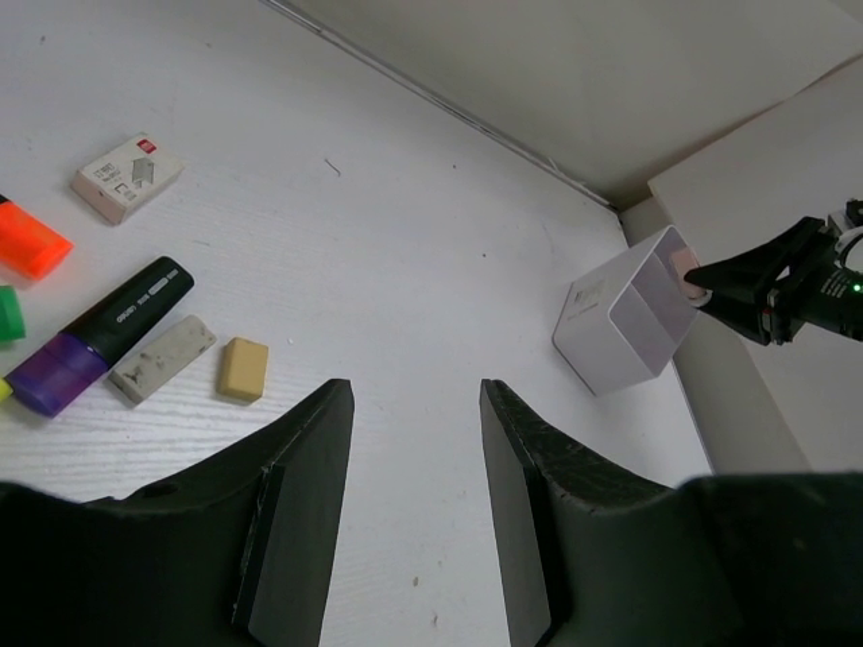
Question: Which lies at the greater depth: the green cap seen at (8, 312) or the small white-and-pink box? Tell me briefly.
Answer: The small white-and-pink box is the more distant one.

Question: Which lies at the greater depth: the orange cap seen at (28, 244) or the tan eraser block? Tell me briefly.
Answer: The tan eraser block is the more distant one.

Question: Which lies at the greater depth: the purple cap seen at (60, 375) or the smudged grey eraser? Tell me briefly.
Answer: The smudged grey eraser is the more distant one.

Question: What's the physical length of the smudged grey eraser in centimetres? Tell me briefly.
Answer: Around 5.5 centimeters long.

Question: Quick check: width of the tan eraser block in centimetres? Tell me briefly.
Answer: Somewhere near 2.6 centimeters.

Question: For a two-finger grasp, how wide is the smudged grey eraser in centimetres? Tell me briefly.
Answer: About 2.1 centimeters, judging by the image.

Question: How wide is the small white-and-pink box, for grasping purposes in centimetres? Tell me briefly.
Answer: roughly 3.3 centimeters

